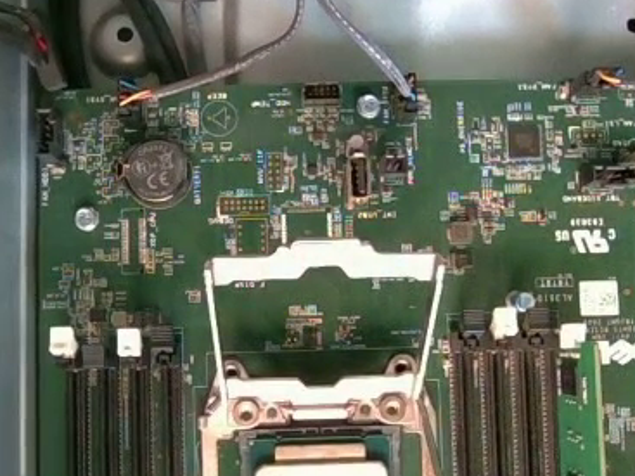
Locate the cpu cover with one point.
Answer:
(324, 260)

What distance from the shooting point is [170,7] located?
0.252 metres

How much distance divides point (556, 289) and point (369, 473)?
3.37 inches

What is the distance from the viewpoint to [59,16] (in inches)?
9.53

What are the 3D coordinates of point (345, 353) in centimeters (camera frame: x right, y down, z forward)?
(0.9, 3.8, 22.0)

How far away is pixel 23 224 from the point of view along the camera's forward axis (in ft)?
0.710

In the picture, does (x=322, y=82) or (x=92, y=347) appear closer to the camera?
(x=92, y=347)

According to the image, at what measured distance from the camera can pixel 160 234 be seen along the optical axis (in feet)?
0.734

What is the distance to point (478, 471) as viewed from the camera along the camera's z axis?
0.214 meters

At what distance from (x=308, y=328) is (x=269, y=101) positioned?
0.251 feet

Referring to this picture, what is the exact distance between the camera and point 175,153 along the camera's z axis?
221 mm

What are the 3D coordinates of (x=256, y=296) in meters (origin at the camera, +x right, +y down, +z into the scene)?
(-0.020, 0.019, 0.222)

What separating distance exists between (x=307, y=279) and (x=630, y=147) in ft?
0.384

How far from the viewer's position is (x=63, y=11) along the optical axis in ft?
0.797

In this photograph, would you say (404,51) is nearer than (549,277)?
No

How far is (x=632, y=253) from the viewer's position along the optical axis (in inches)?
9.01

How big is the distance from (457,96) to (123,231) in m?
0.120

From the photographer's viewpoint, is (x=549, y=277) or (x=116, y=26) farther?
(x=116, y=26)
